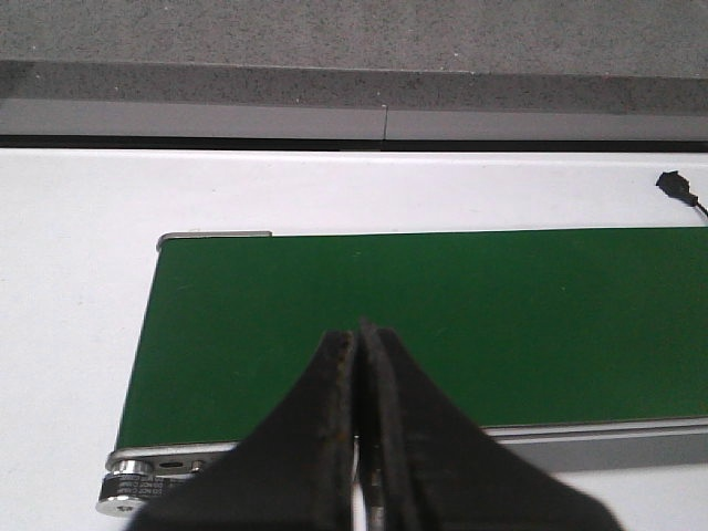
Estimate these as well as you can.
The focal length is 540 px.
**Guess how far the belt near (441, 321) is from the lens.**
It's roughly 0.348 meters from the lens.

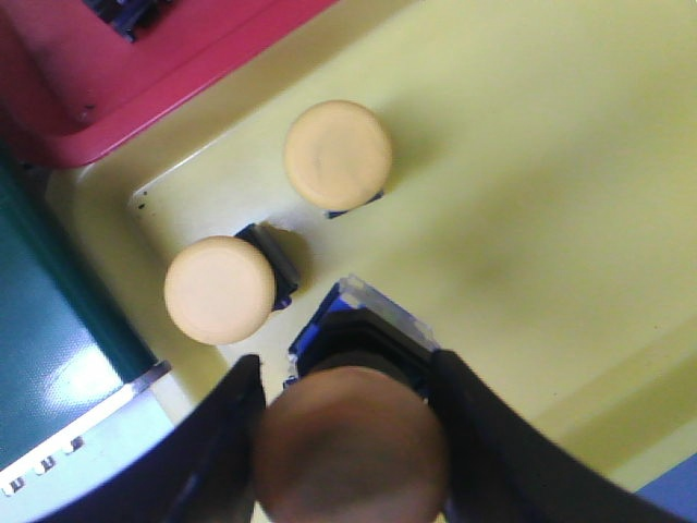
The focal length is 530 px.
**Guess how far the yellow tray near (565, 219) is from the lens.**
It's roughly 0.262 meters from the lens.

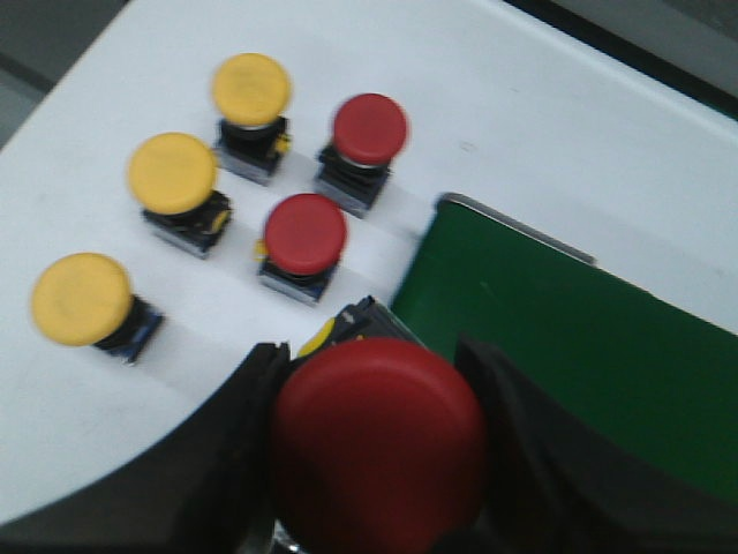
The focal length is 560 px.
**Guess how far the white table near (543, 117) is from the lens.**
It's roughly 0.375 meters from the lens.

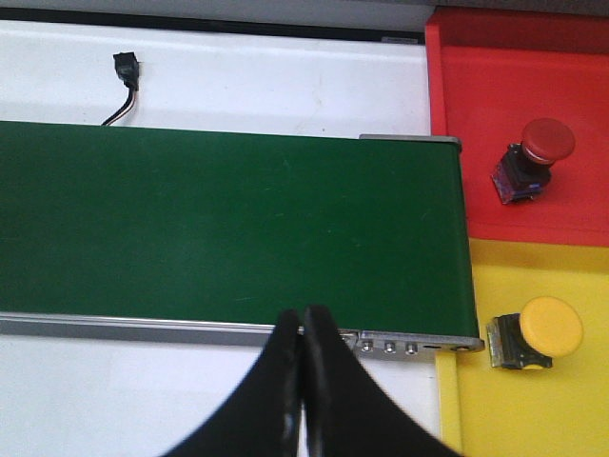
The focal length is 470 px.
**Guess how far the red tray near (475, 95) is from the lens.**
It's roughly 0.471 meters from the lens.

